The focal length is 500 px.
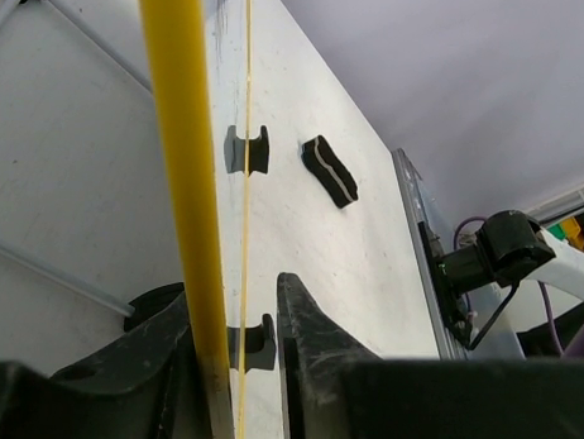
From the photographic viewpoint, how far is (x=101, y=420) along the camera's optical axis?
4.9 centimetres

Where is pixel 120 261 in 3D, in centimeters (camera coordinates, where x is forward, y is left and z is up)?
(21.4, 7.5, -1.8)

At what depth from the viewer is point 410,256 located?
65.8cm

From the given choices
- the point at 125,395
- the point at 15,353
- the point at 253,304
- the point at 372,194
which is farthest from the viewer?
the point at 372,194

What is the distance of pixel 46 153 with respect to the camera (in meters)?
0.205

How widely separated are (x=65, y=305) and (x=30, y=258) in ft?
0.069

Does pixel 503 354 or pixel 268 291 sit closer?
pixel 268 291

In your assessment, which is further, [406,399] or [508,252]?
[508,252]

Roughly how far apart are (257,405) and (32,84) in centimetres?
18.7

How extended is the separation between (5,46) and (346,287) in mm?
305

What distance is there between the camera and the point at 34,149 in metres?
0.201

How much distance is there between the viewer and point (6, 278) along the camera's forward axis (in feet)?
0.539

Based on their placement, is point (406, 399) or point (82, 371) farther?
point (82, 371)

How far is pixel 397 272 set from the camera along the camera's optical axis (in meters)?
0.576

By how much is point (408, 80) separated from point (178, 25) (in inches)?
33.49

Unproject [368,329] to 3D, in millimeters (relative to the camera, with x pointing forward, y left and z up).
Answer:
(422, -64, -93)

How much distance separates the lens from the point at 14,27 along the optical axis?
222 mm

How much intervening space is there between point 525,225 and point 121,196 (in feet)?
1.984

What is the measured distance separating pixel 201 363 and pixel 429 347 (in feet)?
1.636

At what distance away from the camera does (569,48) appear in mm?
811

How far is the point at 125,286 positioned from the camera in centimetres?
21.0

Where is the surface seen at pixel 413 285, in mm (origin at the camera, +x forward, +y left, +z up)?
(614, -149, -81)

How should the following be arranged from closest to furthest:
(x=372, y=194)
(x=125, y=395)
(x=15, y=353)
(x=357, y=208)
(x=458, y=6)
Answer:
(x=125, y=395)
(x=15, y=353)
(x=357, y=208)
(x=372, y=194)
(x=458, y=6)
